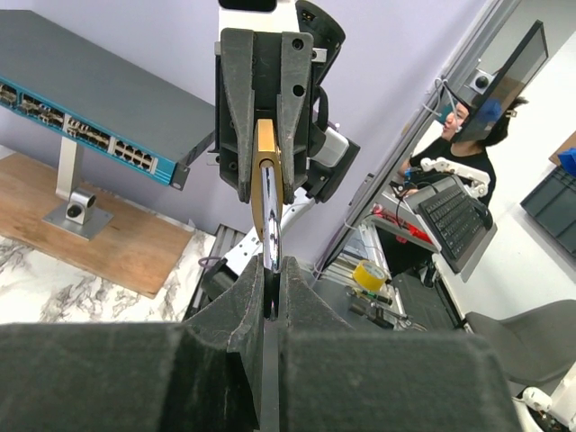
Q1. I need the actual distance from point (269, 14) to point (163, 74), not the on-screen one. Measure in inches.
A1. 22.8

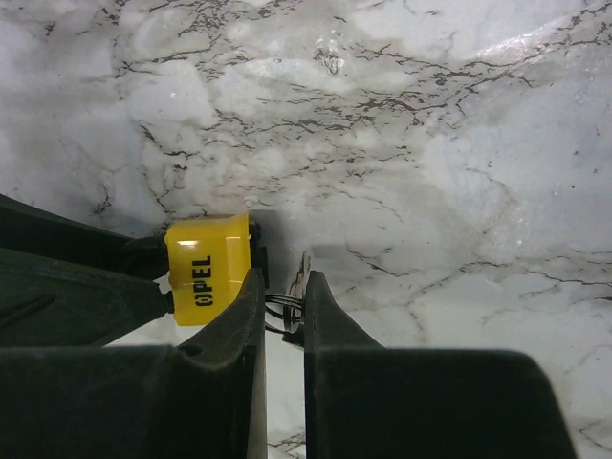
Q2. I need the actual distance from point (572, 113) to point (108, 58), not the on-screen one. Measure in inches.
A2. 7.5

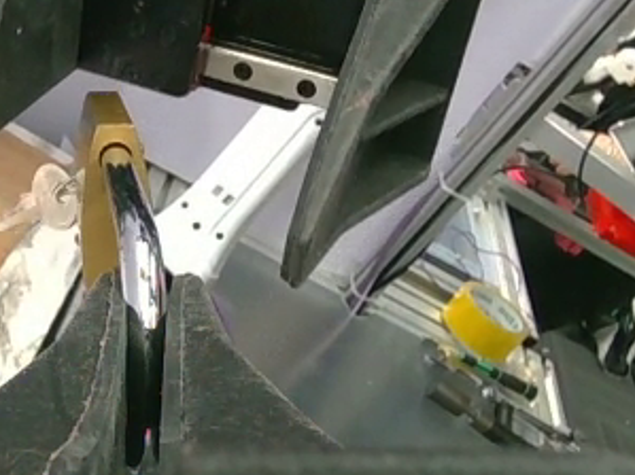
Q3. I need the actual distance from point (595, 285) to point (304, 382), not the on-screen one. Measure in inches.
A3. 35.7

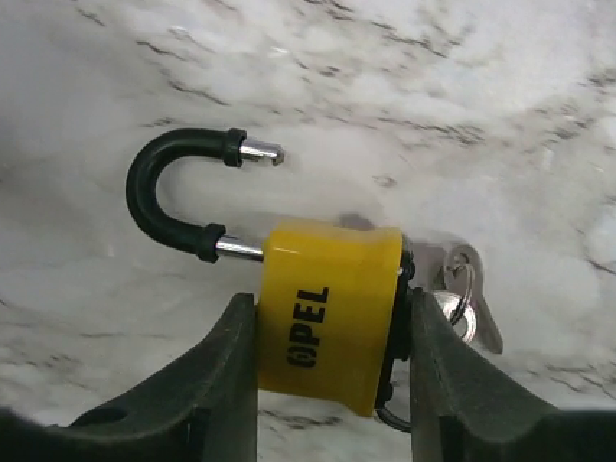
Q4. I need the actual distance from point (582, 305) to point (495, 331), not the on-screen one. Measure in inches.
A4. 1.2

